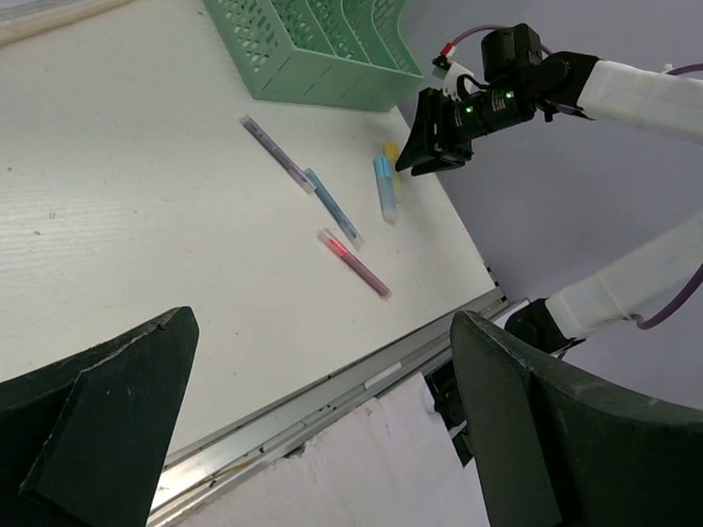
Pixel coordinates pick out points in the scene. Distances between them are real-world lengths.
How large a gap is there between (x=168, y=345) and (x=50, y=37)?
1.427ft

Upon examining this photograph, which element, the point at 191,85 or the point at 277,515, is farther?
the point at 191,85

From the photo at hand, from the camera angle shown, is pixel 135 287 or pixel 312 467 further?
pixel 312 467

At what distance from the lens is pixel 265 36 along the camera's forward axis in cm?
55.6

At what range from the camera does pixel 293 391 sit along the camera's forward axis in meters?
0.43

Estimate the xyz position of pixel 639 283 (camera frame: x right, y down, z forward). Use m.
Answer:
(0.289, 0.020, 0.476)

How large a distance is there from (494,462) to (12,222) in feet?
1.19

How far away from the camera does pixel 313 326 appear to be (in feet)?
1.60

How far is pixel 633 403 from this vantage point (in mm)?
75

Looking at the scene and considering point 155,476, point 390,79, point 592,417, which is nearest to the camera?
point 592,417

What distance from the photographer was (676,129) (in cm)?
46.9

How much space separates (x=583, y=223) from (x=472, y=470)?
46.2 centimetres

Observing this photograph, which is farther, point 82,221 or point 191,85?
point 191,85

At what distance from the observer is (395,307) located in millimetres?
600

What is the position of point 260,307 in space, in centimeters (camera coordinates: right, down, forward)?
(-8.8, 4.2, 45.2)

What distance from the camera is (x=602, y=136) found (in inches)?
29.78

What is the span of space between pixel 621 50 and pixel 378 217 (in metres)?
0.46

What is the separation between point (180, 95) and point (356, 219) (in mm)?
259

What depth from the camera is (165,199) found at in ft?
1.41

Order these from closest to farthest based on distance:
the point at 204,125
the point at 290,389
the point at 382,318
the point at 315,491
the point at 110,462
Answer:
the point at 110,462, the point at 315,491, the point at 290,389, the point at 204,125, the point at 382,318

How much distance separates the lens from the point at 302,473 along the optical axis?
0.40 meters

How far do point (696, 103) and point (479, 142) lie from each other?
1.439 ft

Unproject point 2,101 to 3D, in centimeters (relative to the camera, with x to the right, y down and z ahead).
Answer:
(-27.8, -12.9, 36.2)
